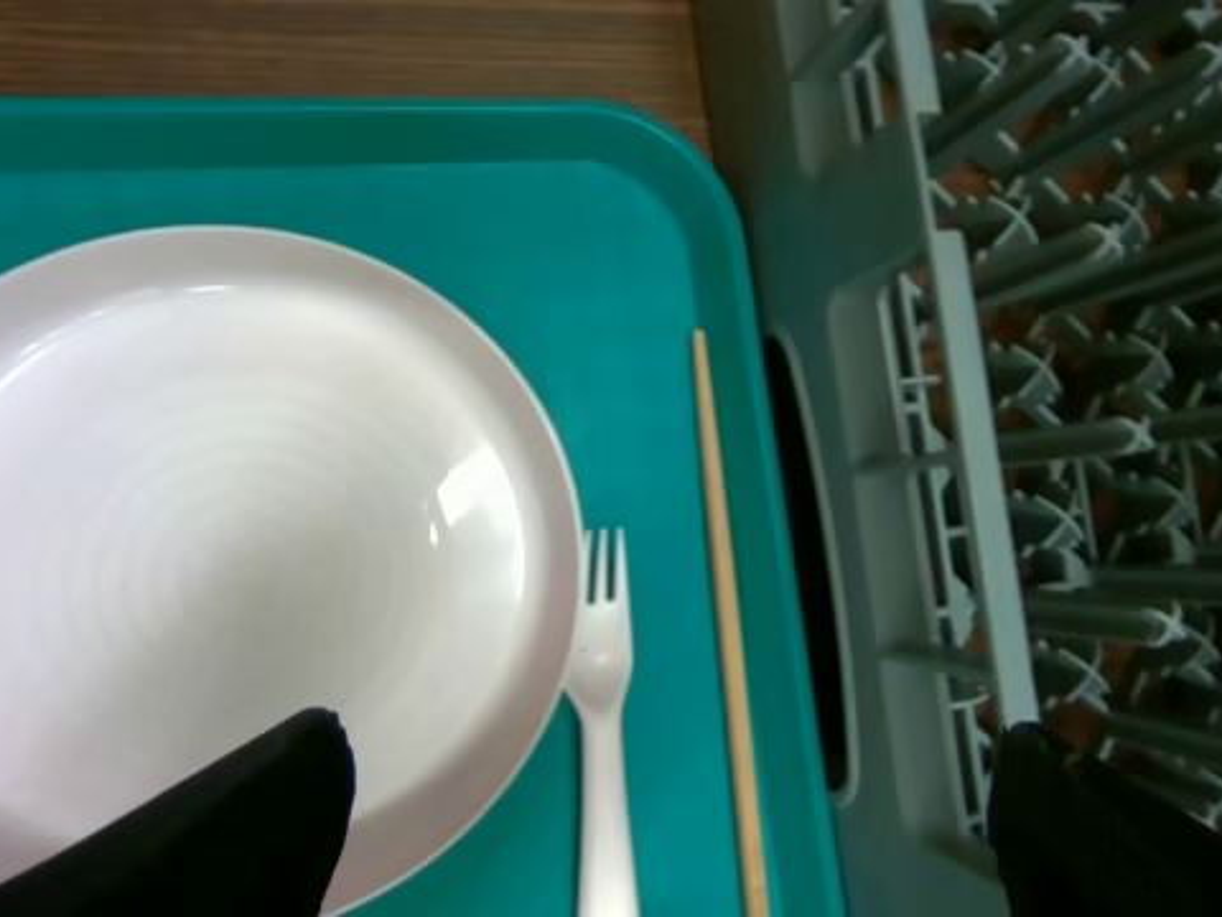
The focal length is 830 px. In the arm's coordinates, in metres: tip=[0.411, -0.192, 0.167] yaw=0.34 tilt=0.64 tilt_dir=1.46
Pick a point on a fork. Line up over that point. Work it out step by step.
Fork: at (602, 653)
Where the gripper would land: (505, 630)
Offset right in the image ≈ 0.029 m
Offset up in the image ≈ -0.007 m
Image right, in the arm's axes = (cos(yaw), sin(yaw)) = (cos(0.34), sin(0.34)) = (0.943, 0.333)
Image up, in the arm's axes = (-sin(yaw), cos(yaw)) = (-0.333, 0.943)
Move = offset right × image right + offset up × image up = 0.029 × (0.943, 0.333) + (-0.007) × (-0.333, 0.943) = (0.030, 0.003) m
Goal = tip + move = (0.411, -0.192) + (0.030, 0.003) = (0.441, -0.189) m
Length of the move = √(0.030² + 0.003²) = 0.030 m
Already lined up (within 0.02 m)? 0.030 ≥ 0.02, so no
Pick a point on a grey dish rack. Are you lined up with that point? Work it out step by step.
Grey dish rack: at (1139, 497)
Where the gripper would land: (505, 630)
Offset right in the image ≈ 0.228 m
Offset up in the image ≈ 0.045 m
Image right, in the arm's axes = (cos(yaw), sin(yaw)) = (cos(0.34), sin(0.34)) = (0.943, 0.333)
Image up, in the arm's axes = (-sin(yaw), cos(yaw)) = (-0.333, 0.943)
Move = offset right × image right + offset up × image up = 0.228 × (0.943, 0.333) + 0.045 × (-0.333, 0.943) = (0.200, 0.118) m
Goal = tip + move = (0.411, -0.192) + (0.200, 0.118) = (0.611, -0.074) m
Length of the move = √(0.200² + 0.118²) = 0.232 m
Lined up (within 0.02 m)? 0.232 ≥ 0.02, so no
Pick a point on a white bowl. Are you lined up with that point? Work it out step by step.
White bowl: at (217, 492)
Where the gripper would land: (505, 630)
Offset right in the image ≈ -0.080 m
Offset up in the image ≈ 0.039 m
Image right, in the arm's axes = (cos(yaw), sin(yaw)) = (cos(0.34), sin(0.34)) = (0.943, 0.333)
Image up, in the arm's axes = (-sin(yaw), cos(yaw)) = (-0.333, 0.943)
Move = offset right × image right + offset up × image up = -0.080 × (0.943, 0.333) + 0.039 × (-0.333, 0.943) = (-0.088, 0.010) m
Goal = tip + move = (0.411, -0.192) + (-0.088, 0.010) = (0.323, -0.182) m
Length of the move = √((-0.088)² + 0.010²) = 0.089 m
Lined up (within 0.02 m)? 0.089 ≥ 0.02, so no
